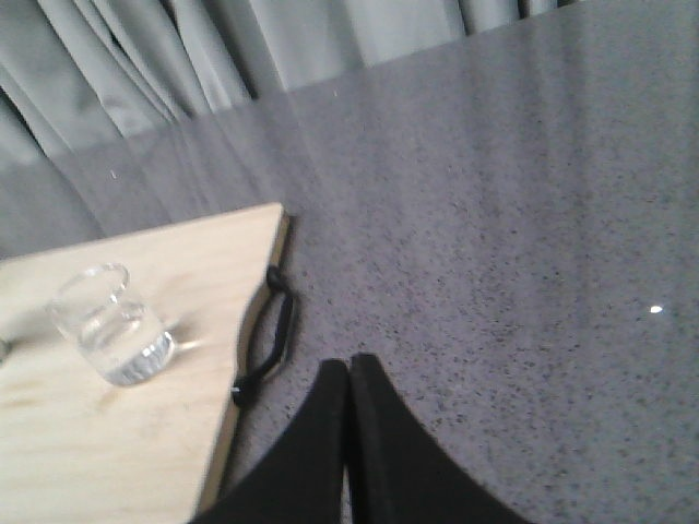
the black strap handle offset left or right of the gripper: Left 58 millimetres.
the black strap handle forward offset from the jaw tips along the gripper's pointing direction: 154 millimetres.
